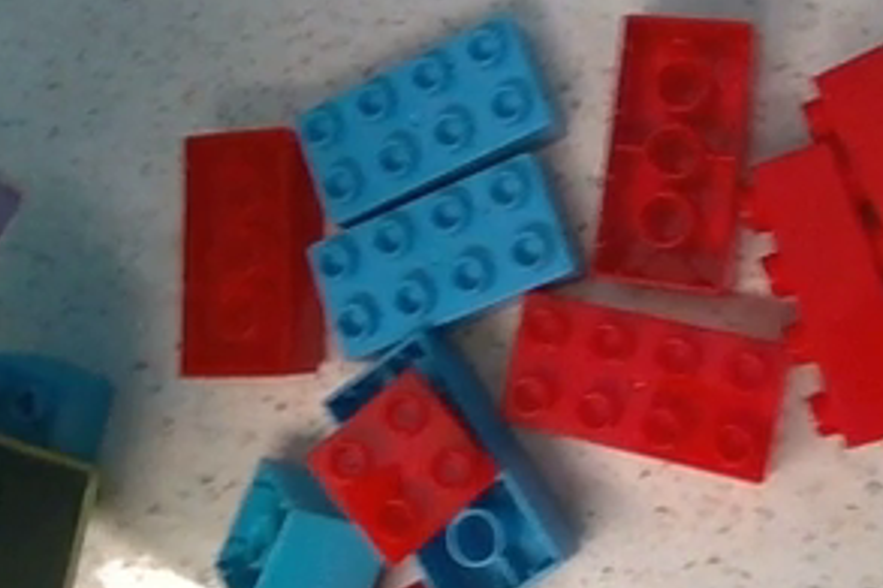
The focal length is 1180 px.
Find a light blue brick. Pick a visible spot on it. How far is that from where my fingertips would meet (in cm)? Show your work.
Where the fingertips would meet: at (516, 565), depth ≈ 9.3 cm
Light blue brick: at (456, 107), depth ≈ 29.9 cm
Ahead = object depth - fingertip depth = 29.9 - 9.3 = 20.6 cm
Right of the fingertips ≈ -1.2 cm
Down from the fingertips ≈ -4.0 cm
Total distance = √(ahead² + right² + down²) = √(20.6² + (-1.2)² + (-4.0)²) = 21.0 cm
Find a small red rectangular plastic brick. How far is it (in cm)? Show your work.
Pixel: (248, 303)
Opposite edges: (253, 131), (253, 375)
Size in the image = 375 - 131 = 244 px
Real size ≈ 6.3 cm
Depth = focal length · real size / size in the image = 1180 · 6.3 / 244 = 30.5 cm
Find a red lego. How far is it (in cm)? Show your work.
Pixel: (679, 143)
Opposite edges: (660, 283), (693, 20)
Size in the image = √((693 - 660)² + (283 - 20)²) = 265 px
Real size ≈ 6.3 cm
Depth = focal length · real size / size in the image = 1180 · 6.3 / 265 = 28.1 cm
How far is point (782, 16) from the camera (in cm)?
29.7
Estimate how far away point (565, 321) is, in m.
0.277
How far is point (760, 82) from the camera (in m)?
0.296
